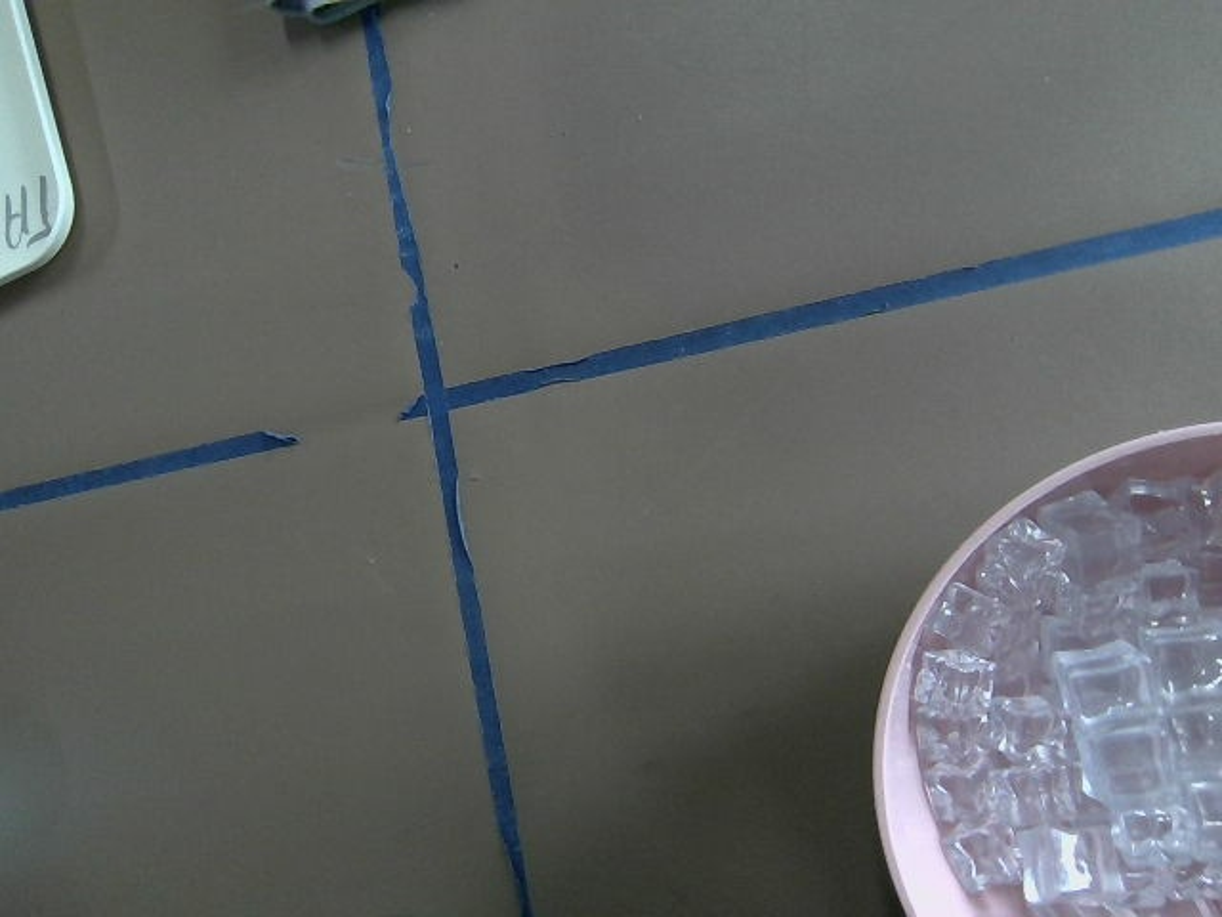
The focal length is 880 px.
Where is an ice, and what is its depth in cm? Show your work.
Position in the image: (1100, 535)
Edge pixels: (1066, 545), (1138, 519)
Size in pixels = √((1138 − 1066)² + (545 − 519)²) = 77 px
True size ≈ 2.4 cm
Distance = focal length × true size / size in pixels = 880 × 2.4 / 77 = 27.4 cm
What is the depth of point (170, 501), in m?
0.438
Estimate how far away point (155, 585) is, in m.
0.441
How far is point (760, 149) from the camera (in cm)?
36.3
